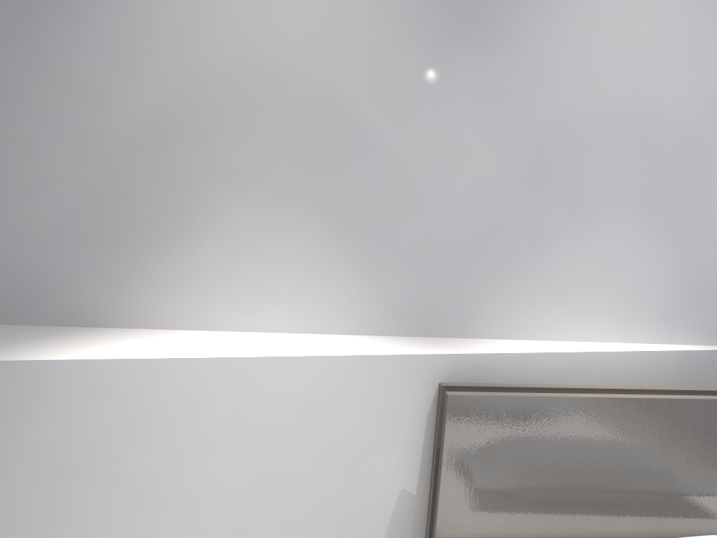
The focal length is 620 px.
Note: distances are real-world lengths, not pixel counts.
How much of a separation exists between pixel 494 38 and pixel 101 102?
0.99 metres

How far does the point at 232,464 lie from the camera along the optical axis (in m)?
1.52

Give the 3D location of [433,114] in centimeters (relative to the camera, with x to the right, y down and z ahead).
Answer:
(20, -40, 161)

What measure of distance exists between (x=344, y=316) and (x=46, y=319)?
77 cm

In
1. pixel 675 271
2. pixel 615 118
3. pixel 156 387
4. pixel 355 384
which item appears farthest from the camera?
pixel 675 271

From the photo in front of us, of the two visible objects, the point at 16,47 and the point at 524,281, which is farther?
the point at 524,281

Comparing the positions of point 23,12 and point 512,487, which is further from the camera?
point 512,487

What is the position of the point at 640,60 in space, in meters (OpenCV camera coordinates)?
(0.75, -0.56, 1.66)

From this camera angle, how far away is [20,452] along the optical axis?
1389mm

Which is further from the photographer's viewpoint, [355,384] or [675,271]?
[675,271]

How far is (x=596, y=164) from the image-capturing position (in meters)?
1.70

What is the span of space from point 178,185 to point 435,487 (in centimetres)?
102

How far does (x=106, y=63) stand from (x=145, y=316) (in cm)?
63

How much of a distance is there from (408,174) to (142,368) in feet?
2.67

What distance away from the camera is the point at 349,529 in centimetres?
164

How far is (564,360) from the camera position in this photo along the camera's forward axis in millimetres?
1699

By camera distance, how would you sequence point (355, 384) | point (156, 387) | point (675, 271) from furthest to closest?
point (675, 271) > point (355, 384) > point (156, 387)

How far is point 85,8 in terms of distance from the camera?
1451mm

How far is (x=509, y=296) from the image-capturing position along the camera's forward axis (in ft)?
5.72

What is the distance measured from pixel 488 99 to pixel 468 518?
3.56 feet

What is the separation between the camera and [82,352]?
142cm

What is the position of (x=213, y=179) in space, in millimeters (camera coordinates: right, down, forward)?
(-365, -226, 1569)

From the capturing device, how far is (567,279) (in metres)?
1.76
